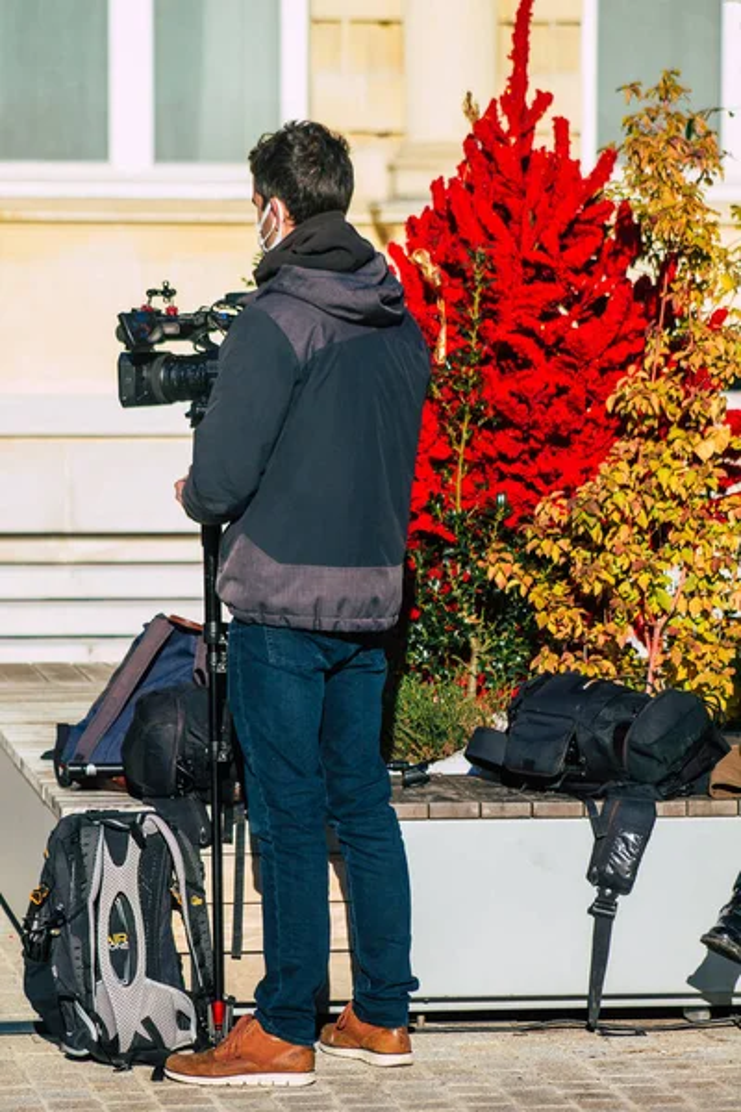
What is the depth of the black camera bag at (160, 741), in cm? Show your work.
Edges: (165, 687), (165, 799)
Real span ≈ 26.1 cm
Span in pixels = 799 - 687 = 112 px
Focal length ≈ 3790 px
Distance = focal length · real span / span in pixels = 3790 · 26.1 / 112 = 883.2 cm
